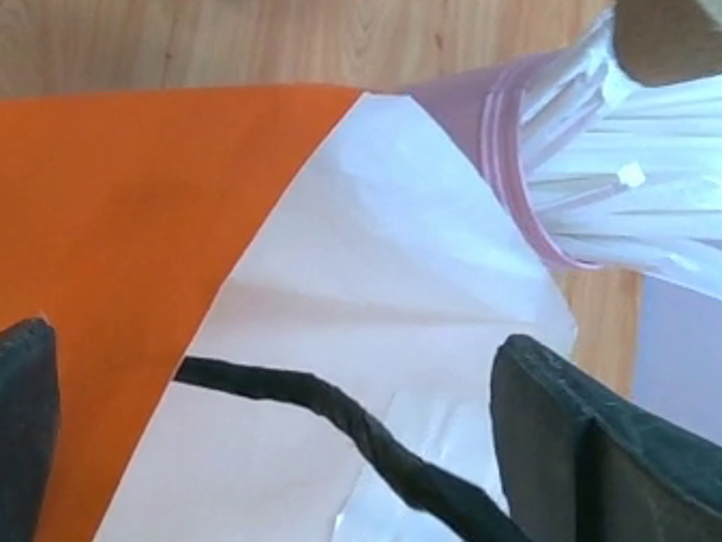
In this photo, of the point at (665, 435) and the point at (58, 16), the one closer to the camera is the point at (665, 435).
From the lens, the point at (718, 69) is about 17.9 centimetres away.
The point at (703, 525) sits 7.4 centimetres from the camera.
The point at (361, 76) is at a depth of 54.9 centimetres.
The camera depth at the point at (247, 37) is 49.3 centimetres.
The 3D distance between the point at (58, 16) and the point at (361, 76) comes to 19.2 centimetres.
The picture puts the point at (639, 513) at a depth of 8.5 centimetres.
